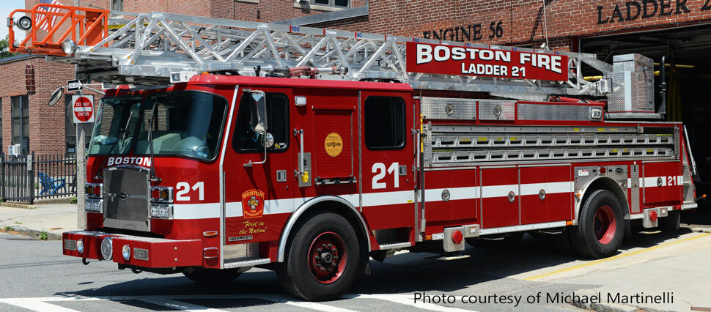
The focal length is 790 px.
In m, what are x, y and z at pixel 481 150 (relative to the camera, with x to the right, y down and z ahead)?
(1.62, -0.07, 10.09)

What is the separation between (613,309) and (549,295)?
3.07 feet

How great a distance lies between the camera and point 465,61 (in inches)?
421

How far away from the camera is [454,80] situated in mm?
10750

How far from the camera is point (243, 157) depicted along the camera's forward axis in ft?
26.3

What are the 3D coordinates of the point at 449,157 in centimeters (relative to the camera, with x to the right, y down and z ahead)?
(117, 2, 973)

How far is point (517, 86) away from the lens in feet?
37.9

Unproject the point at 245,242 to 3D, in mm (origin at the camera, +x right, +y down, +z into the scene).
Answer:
(-1124, 877, 8008)

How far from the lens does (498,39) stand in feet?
58.0

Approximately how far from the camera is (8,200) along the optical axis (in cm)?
2248

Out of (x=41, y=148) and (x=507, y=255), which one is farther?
(x=41, y=148)

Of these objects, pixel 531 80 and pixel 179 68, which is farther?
pixel 531 80

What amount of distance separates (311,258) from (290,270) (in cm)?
30

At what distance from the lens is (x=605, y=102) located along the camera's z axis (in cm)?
1259

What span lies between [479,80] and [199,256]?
514 cm

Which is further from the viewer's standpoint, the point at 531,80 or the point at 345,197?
the point at 531,80

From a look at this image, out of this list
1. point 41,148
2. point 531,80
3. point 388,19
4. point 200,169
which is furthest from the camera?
point 41,148

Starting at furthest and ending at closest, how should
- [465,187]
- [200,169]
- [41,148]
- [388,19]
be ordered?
[41,148]
[388,19]
[465,187]
[200,169]

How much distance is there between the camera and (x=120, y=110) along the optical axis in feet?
28.9

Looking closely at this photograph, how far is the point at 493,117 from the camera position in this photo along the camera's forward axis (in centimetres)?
1023

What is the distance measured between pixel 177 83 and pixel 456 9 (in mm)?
11528

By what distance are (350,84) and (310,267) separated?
210 centimetres

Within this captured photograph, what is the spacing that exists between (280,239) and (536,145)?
4.27 meters
